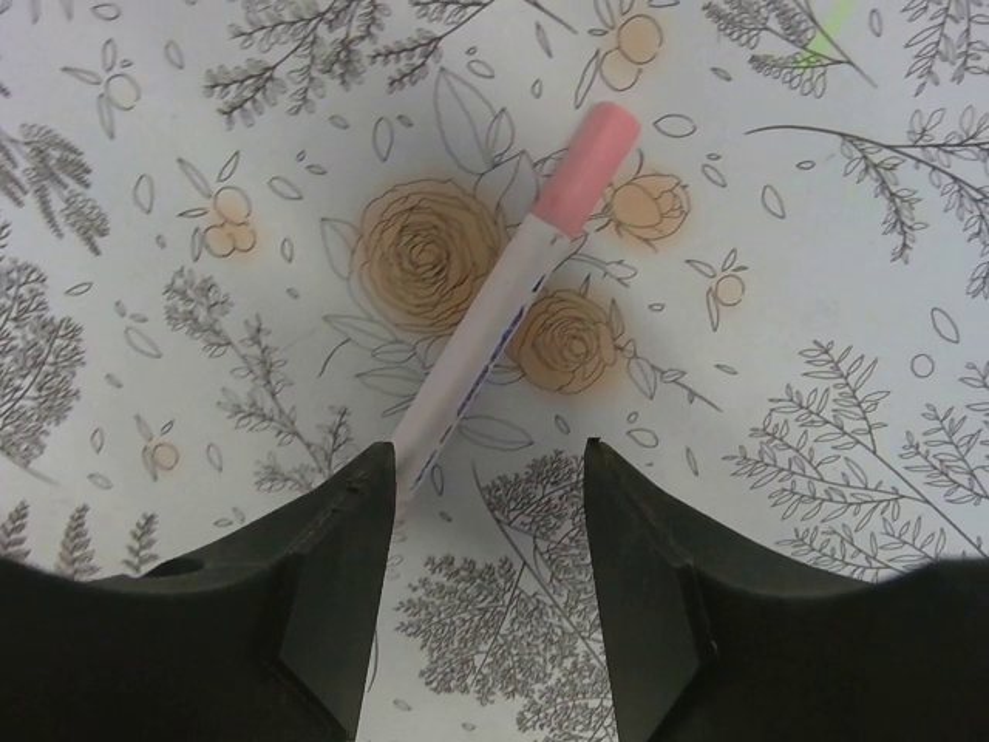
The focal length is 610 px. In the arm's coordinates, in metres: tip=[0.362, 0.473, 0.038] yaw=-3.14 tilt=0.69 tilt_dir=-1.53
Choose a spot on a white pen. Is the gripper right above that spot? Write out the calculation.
White pen: at (498, 322)
Spot straight below the gripper: (492, 438)
Offset right in the image: about 0.002 m
Offset up in the image: about 0.032 m
Image right, in the arm's axes = (cos(yaw), sin(yaw)) = (cos(-3.14), sin(-3.14)) = (-1.000, -0.002)
Image up, in the arm's axes = (-sin(yaw), cos(yaw)) = (0.002, -1.000)
Move = offset right * image right + offset up * image up = 0.002 * (-1.000, -0.002) + 0.032 * (0.002, -1.000) = (-0.002, -0.032) m
Goal = tip + move = (0.362, 0.473) + (-0.002, -0.032) = (0.360, 0.441) m
Length of the move = sqrt((-0.002)^2 + (-0.032)^2) = 0.032 m
Lined up (within 0.02 m)? 0.032 >= 0.02, so no
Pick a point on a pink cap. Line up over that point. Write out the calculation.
Pink cap: at (592, 161)
Spot straight below the gripper: (492, 438)
Offset right in the image: about 0.024 m
Offset up in the image: about 0.070 m
Image right, in the arm's axes = (cos(yaw), sin(yaw)) = (cos(-3.14), sin(-3.14)) = (-1.000, -0.002)
Image up, in the arm's axes = (-sin(yaw), cos(yaw)) = (0.002, -1.000)
Move = offset right * image right + offset up * image up = 0.024 * (-1.000, -0.002) + 0.070 * (0.002, -1.000) = (-0.024, -0.070) m
Goal = tip + move = (0.362, 0.473) + (-0.024, -0.070) = (0.338, 0.403) m
Length of the move = sqrt((-0.024)^2 + (-0.070)^2) = 0.074 m
Lined up before the move (within 0.02 m)? 0.074 >= 0.02, so no
